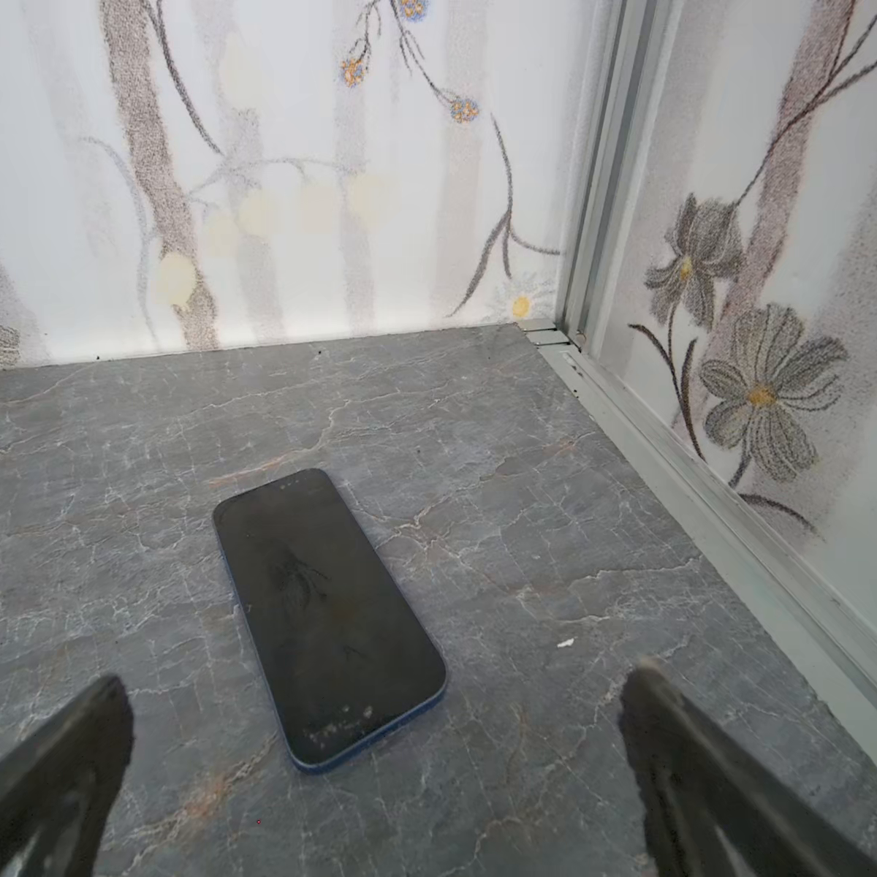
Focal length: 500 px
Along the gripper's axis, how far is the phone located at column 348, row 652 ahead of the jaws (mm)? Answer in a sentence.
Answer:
The forward offset of the phone located at column 348, row 652 from the gripper's fingertips along the tool axis is 88 millimeters.
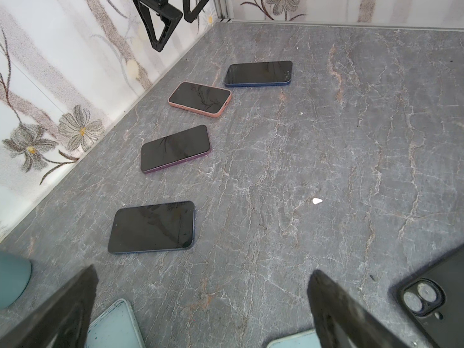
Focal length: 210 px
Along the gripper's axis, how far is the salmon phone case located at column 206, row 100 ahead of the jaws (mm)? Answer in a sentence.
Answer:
The forward offset of the salmon phone case located at column 206, row 100 from the gripper's fingertips along the tool axis is 421 millimeters.
